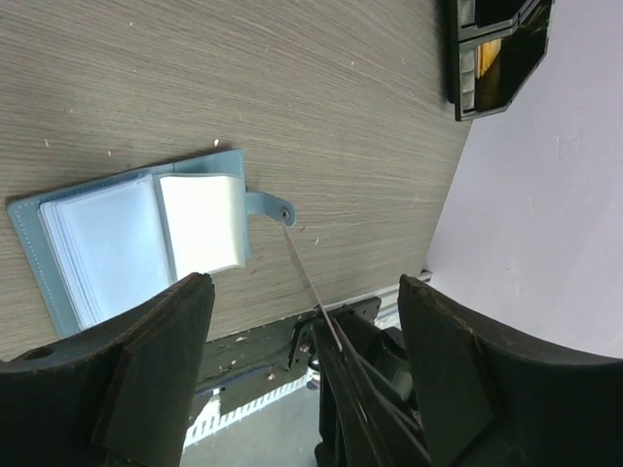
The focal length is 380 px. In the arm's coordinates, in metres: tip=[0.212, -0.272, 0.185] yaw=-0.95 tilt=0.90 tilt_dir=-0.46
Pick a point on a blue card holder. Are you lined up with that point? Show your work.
Blue card holder: at (228, 162)
Going straight down, the gripper lands at: (119, 183)
Offset right in the image ~ 0.082 m
Offset up in the image ~ -0.007 m (measured in the arm's xy plane; from this camera angle, the point appears above the landing spot)
Image right, in the arm's axes = (cos(yaw), sin(yaw)) = (cos(-0.95), sin(-0.95)) = (0.582, -0.813)
Image up, in the arm's axes = (-sin(yaw), cos(yaw)) = (0.813, 0.582)
Move = offset right * image right + offset up * image up = 0.082 * (0.582, -0.813) + (-0.007) * (0.813, 0.582) = (0.042, -0.071) m
New position = tip + move = (0.212, -0.272) + (0.042, -0.071) = (0.254, -0.343) m
Distance to move = sqrt(0.042**2 + (-0.071)**2) = 0.082 m
Lined up (within 0.02 m)? 0.082 >= 0.02, so no
